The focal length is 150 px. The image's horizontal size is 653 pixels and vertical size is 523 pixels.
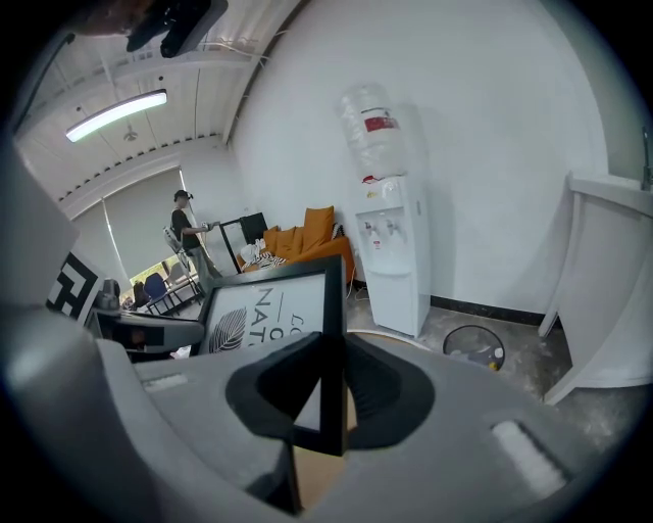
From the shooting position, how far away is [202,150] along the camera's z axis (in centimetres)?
222.6

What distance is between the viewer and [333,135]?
0.966 m

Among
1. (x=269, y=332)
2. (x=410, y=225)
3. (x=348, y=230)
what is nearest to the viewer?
(x=269, y=332)

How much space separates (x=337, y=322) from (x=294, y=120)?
1.700m

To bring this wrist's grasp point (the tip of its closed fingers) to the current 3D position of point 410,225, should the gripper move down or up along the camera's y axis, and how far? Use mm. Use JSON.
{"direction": "up", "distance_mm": 175}

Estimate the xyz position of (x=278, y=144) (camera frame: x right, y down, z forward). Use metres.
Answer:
(-0.574, -1.236, 1.455)

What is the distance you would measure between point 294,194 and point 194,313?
2.393m

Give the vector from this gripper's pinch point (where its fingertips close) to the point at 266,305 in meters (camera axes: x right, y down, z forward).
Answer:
(-0.050, -0.006, 0.025)

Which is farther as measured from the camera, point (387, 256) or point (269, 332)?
point (387, 256)

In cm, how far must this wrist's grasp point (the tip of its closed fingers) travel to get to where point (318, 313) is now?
1.2

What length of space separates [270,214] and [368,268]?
1.982m

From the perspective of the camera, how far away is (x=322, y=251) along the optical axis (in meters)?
1.143

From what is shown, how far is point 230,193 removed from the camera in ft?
8.830

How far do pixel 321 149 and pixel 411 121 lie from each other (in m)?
0.716

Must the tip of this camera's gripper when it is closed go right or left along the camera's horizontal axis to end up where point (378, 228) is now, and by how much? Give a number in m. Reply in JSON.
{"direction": "right", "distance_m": 0.238}

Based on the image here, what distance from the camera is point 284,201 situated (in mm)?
1833

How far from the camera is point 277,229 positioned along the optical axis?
2.213 meters

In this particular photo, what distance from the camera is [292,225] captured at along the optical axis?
192.5 centimetres

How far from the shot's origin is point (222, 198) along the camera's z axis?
2.617 metres

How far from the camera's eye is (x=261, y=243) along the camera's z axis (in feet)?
7.648

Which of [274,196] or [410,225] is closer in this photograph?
[410,225]

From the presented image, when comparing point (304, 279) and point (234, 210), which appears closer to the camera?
point (304, 279)

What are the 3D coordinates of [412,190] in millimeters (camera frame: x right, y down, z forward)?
(355, -274, 579)

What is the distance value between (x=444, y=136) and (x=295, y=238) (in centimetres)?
146.2

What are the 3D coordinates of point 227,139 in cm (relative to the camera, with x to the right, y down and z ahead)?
(-208.7, -235.8, 234.1)

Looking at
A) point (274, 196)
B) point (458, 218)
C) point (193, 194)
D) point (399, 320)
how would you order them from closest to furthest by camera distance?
point (458, 218)
point (399, 320)
point (274, 196)
point (193, 194)

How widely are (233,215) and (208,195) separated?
2.089 feet
